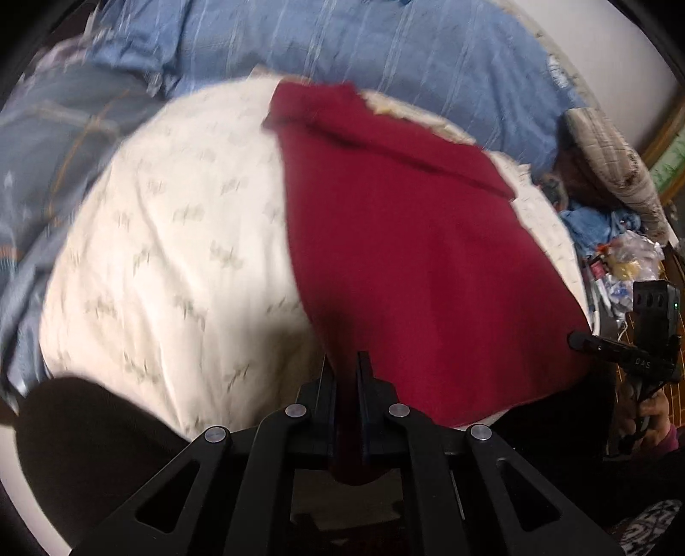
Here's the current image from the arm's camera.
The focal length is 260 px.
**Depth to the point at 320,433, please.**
6.8 cm.

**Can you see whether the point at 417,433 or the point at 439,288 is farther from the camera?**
The point at 439,288.

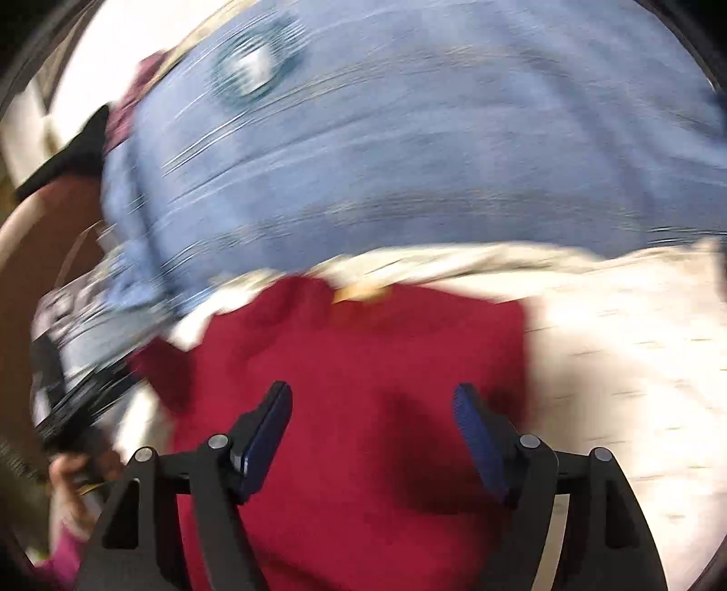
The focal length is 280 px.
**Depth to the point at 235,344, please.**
28.3 cm.

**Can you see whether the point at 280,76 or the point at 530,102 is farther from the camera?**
The point at 280,76.

